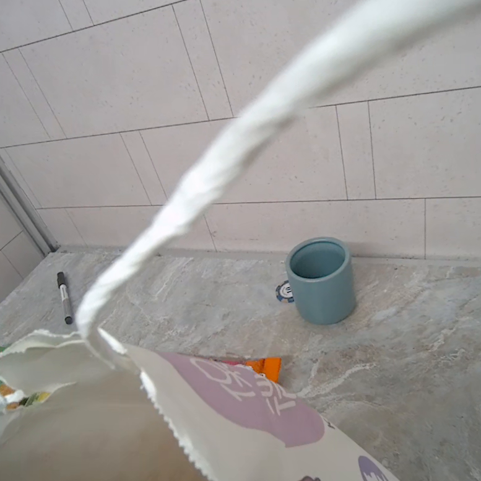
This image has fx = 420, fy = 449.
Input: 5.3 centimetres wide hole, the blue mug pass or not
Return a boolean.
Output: false
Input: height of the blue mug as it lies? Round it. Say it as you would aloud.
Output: seven centimetres
